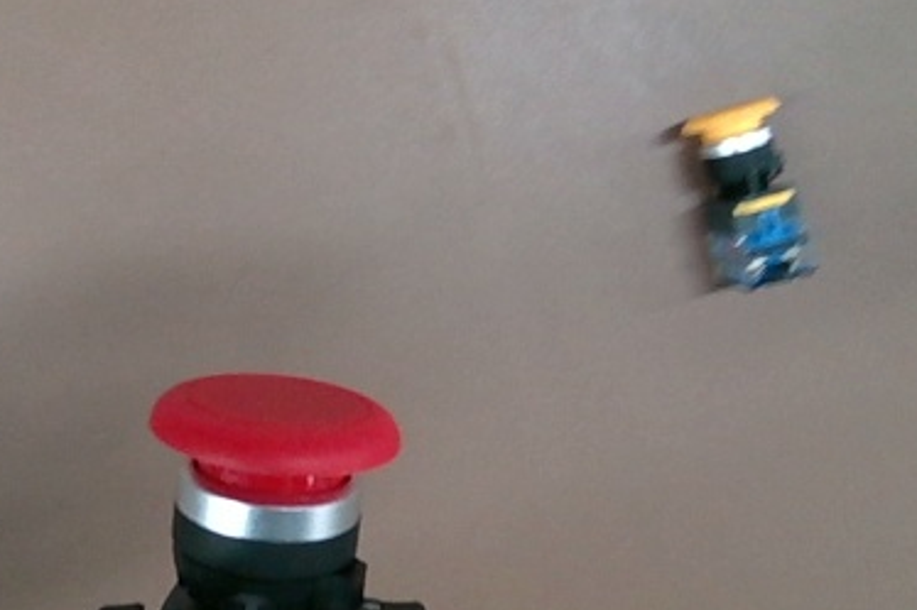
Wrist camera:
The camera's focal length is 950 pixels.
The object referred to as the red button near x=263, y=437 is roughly 3.5 centimeters long.
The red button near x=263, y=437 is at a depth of 13.5 centimeters.
